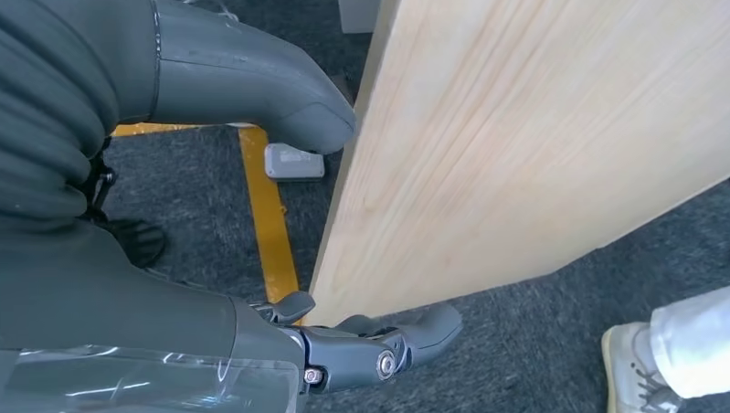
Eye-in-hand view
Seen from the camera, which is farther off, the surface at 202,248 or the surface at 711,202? the surface at 711,202
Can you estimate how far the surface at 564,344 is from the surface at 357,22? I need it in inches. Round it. around 38 inches
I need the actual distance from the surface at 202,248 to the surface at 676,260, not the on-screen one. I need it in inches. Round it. around 46 inches
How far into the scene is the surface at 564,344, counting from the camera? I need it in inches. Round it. around 34 inches
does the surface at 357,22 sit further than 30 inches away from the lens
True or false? true
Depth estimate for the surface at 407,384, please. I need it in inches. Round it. around 29 inches
